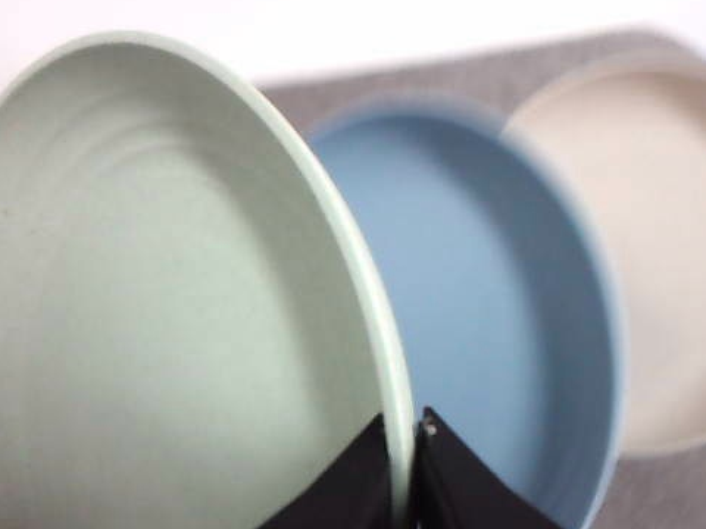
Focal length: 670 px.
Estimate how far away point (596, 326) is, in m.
0.214
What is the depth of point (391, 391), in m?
0.109
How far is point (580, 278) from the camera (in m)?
0.216
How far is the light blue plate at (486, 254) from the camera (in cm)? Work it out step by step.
Actual size: about 15.6 cm
Opposite edges: (416, 104), (586, 525)
Apparent size = sqrt((586 - 416)^2 + (525 - 104)^2) = 454 px
Depth = focal length * actual size / apparent size = 670 * 15.6 / 454 = 23.0 cm
